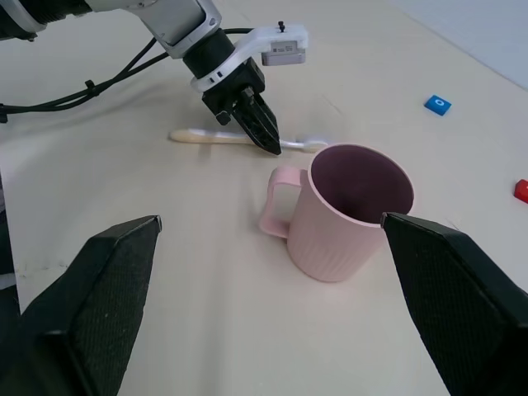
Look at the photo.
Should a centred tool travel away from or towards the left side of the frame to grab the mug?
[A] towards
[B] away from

[B]

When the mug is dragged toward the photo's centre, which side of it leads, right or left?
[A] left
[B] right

[A]

